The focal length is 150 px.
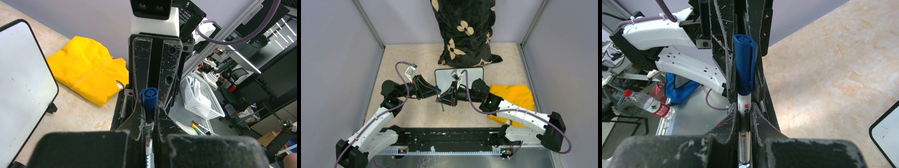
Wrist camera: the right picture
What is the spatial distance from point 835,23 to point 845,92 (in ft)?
0.979

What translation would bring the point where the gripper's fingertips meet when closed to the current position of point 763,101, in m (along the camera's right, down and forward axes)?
(0.048, 0.037, 0.379)

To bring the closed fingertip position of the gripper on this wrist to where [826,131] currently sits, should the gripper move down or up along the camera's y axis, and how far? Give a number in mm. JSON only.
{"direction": "down", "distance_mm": 92}

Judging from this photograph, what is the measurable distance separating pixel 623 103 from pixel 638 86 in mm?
525

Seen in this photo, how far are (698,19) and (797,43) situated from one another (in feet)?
1.465

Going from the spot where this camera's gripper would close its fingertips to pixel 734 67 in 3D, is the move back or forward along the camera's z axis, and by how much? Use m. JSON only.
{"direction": "back", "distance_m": 0.049}

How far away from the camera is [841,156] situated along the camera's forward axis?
0.102 feet

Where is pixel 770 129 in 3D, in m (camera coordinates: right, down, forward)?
(0.010, 0.024, 0.082)

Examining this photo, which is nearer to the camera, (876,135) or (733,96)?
(733,96)

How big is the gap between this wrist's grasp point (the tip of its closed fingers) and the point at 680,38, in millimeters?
224

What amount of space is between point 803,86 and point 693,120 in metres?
0.487

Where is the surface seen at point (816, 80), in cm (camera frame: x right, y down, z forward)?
(20.1, -1.4, 46.1)

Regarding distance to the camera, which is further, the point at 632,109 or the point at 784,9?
the point at 632,109

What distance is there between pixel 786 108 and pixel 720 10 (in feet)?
1.300

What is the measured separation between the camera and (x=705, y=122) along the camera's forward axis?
61.6 cm

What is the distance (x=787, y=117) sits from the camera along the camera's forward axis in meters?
0.445

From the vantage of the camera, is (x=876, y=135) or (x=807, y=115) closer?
(x=876, y=135)

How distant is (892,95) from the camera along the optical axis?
33.8 cm

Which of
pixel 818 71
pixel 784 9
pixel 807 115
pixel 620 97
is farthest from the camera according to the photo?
pixel 620 97

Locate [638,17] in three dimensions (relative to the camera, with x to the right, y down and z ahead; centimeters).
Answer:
(-25.1, -15.1, 33.5)

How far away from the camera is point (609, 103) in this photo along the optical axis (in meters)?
2.268

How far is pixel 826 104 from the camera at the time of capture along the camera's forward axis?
40.4cm

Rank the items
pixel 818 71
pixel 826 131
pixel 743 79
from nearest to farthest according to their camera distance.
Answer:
pixel 743 79, pixel 826 131, pixel 818 71

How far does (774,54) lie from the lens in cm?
63.7

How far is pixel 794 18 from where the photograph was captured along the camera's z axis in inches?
25.94

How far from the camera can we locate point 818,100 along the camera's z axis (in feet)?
1.393

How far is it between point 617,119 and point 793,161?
3841mm
